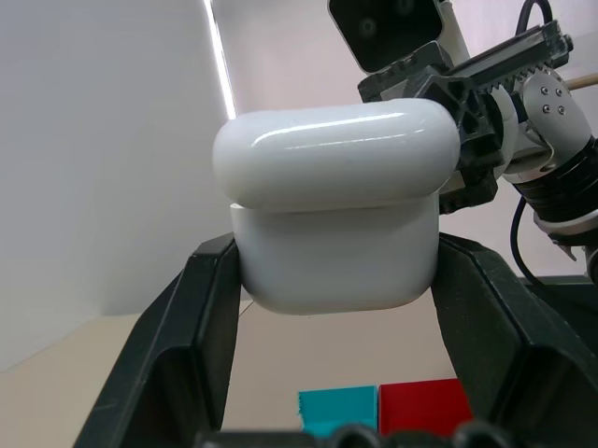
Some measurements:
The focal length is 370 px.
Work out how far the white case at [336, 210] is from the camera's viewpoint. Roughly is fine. 8 cm
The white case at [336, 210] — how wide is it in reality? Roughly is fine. 5 cm
